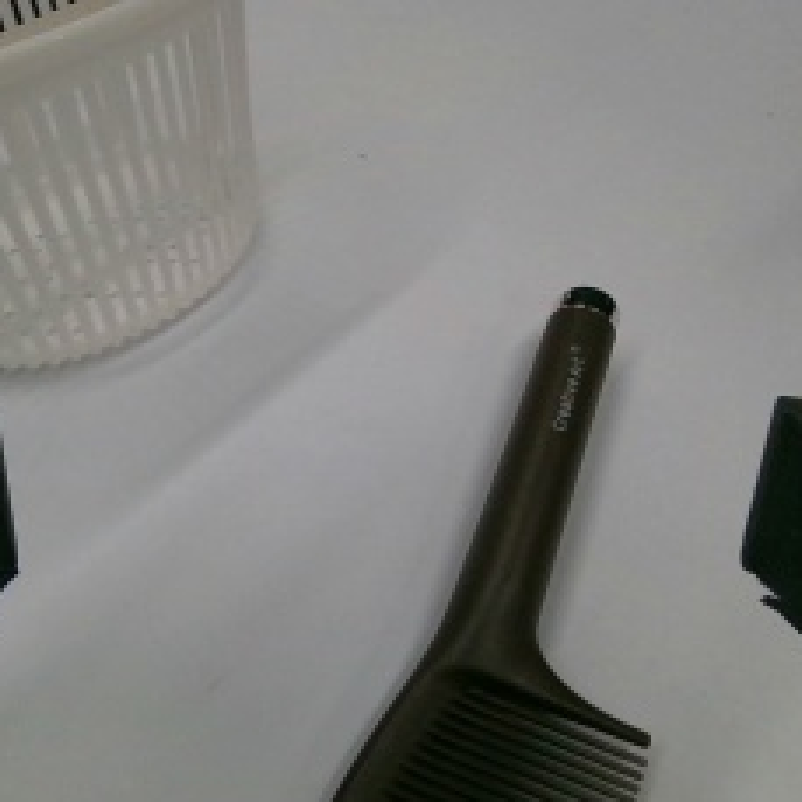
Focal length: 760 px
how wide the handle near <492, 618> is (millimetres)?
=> About 17 millimetres across.
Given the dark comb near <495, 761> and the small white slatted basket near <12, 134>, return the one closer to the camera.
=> The dark comb, it seems.
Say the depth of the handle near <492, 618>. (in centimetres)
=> Approximately 15.7 centimetres.
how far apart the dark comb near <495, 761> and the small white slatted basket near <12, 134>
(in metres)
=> Roughly 0.168 metres.
